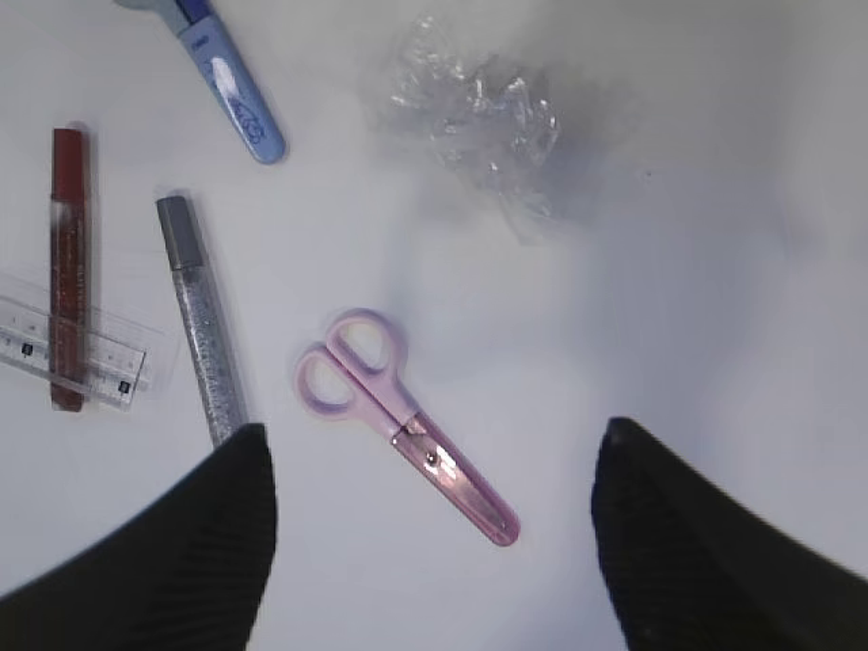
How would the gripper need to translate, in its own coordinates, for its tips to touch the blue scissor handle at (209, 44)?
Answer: Left 92 millimetres, up 54 millimetres and forward 216 millimetres.
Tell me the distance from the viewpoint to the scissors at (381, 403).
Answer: Around 295 millimetres.
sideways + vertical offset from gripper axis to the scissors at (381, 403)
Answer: Left 19 millimetres and down 90 millimetres.
